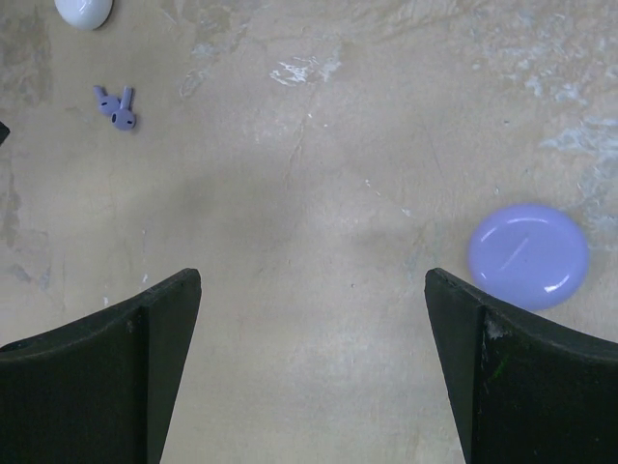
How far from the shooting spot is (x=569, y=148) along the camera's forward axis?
0.562 feet

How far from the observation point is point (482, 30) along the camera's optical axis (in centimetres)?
18.1

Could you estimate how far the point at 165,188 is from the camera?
0.278 metres

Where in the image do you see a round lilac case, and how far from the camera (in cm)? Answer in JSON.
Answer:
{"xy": [528, 256], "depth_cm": 16.4}

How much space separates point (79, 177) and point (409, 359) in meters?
0.299

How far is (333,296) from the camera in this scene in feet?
0.752

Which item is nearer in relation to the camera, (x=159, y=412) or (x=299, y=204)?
(x=159, y=412)

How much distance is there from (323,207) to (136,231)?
160mm

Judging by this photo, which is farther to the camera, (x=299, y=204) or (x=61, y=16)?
(x=61, y=16)

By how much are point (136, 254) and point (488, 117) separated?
0.862ft

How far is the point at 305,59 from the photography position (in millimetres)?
222

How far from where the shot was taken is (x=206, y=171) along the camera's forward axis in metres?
0.260

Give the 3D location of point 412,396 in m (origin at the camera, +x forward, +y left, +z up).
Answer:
(0.214, -0.055, -0.091)

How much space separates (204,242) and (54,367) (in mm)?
204

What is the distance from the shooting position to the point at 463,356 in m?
0.113

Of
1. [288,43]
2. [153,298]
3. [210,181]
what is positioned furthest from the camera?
[210,181]

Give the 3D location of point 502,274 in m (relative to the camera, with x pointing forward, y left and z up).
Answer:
(0.169, -0.084, -0.017)

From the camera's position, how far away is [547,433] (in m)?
0.074
